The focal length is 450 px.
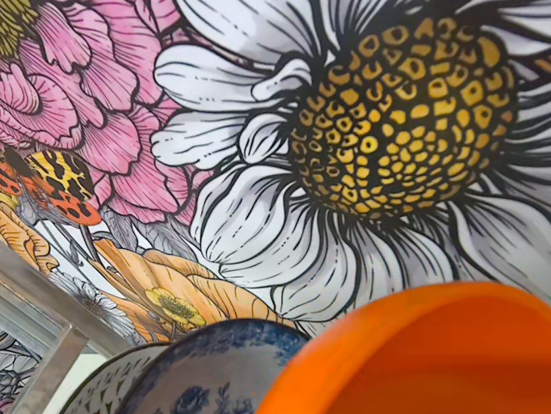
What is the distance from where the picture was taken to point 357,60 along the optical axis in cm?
18.2

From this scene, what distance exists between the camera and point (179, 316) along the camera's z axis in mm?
437

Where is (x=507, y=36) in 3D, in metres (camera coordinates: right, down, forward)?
(0.072, -0.049, 0.157)

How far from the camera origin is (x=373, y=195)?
224mm

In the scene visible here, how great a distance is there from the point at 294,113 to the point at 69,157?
0.185 meters

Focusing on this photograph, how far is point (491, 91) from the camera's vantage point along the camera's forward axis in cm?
17.0

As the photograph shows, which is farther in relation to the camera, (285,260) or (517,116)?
(285,260)

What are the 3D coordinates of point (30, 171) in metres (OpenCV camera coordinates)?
(-0.194, -0.025, 0.350)

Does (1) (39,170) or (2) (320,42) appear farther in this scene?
(1) (39,170)

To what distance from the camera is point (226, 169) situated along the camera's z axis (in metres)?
0.255

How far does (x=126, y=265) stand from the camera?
40.1 cm

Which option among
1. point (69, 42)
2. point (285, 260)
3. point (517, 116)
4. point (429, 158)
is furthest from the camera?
point (285, 260)

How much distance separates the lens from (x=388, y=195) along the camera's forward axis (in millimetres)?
220

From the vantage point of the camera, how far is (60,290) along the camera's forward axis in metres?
0.541

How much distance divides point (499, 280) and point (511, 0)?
0.416ft

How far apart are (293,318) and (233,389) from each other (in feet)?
0.541

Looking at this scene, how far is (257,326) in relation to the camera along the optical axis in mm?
168

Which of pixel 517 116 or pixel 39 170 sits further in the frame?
pixel 39 170

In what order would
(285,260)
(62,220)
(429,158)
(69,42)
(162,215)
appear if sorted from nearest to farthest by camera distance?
(429,158) → (69,42) → (285,260) → (162,215) → (62,220)

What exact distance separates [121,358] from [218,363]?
0.134 ft

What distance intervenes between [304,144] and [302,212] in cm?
4.5

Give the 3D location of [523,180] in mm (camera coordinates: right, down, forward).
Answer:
(96, -8, 188)

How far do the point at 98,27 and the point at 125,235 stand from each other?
17.4 cm
